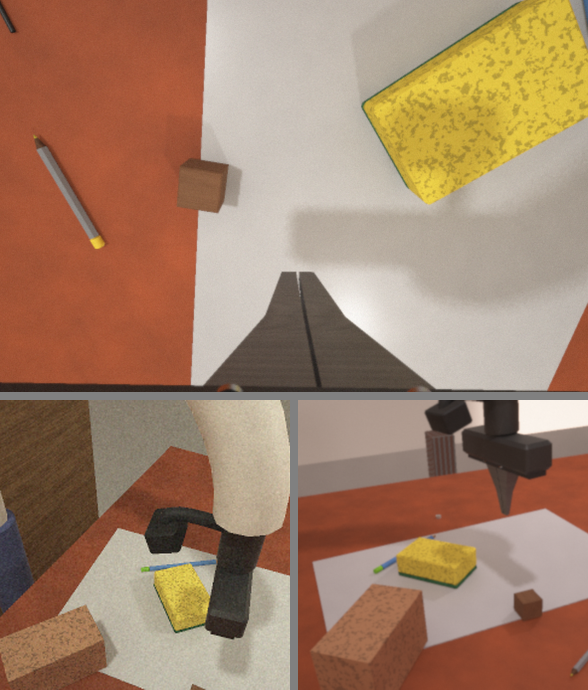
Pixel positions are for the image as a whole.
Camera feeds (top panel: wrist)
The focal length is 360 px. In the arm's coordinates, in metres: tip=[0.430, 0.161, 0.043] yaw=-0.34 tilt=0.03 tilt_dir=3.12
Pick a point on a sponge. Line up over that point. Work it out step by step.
Sponge: at (485, 96)
Where the gripper would land: (291, 189)
Gap right in the picture ≈ 0.098 m
Gap up in the picture ≈ 0.062 m
Picture right, in the arm's axes = (cos(yaw), sin(yaw)) = (cos(-0.34), sin(-0.34)) = (0.943, -0.333)
Picture up, in the arm's axes = (-sin(yaw), cos(yaw)) = (0.333, 0.943)
Move = gap right × picture right + gap up × picture up = 0.098 × (0.943, -0.333) + 0.062 × (0.333, 0.943) = (0.113, 0.026) m
Goal = tip + move = (0.430, 0.161) + (0.113, 0.026) = (0.543, 0.187) m
Length of the move = √(0.113² + 0.026²) = 0.116 m
Lined up before moving (within 0.02 m)? 0.116 ≥ 0.02, so no
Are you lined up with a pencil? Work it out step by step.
Pencil: at (69, 193)
Where the gripper would land: (291, 189)
Gap right in the picture ≈ -0.150 m
Gap up in the picture ≈ -0.004 m
Picture right, in the arm's axes = (cos(yaw), sin(yaw)) = (cos(-0.34), sin(-0.34)) = (0.943, -0.333)
Picture up, in the arm's axes = (-sin(yaw), cos(yaw)) = (0.333, 0.943)
Move = gap right × picture right + gap up × picture up = -0.150 × (0.943, -0.333) + (-0.004) × (0.333, 0.943) = (-0.143, 0.046) m
Goal = tip + move = (0.430, 0.161) + (-0.143, 0.046) = (0.287, 0.207) m
Length of the move = √((-0.143)² + 0.046²) = 0.150 m
Lined up (within 0.02 m)? 0.150 ≥ 0.02, so no
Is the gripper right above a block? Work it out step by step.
Block: at (202, 185)
Where the gripper would land: (291, 189)
Gap right in the picture ≈ -0.054 m
Gap up in the picture ≈ 0.009 m
Picture right, in the arm's axes = (cos(yaw), sin(yaw)) = (cos(-0.34), sin(-0.34)) = (0.943, -0.333)
Picture up, in the arm's axes = (-sin(yaw), cos(yaw)) = (0.333, 0.943)
Move = gap right × picture right + gap up × picture up = -0.054 × (0.943, -0.333) + 0.009 × (0.333, 0.943) = (-0.048, 0.026) m
Goal = tip + move = (0.430, 0.161) + (-0.048, 0.026) = (0.382, 0.187) m
Length of the move = √((-0.048)² + 0.026²) = 0.055 m
Lined up (within 0.02 m)? 0.055 ≥ 0.02, so no
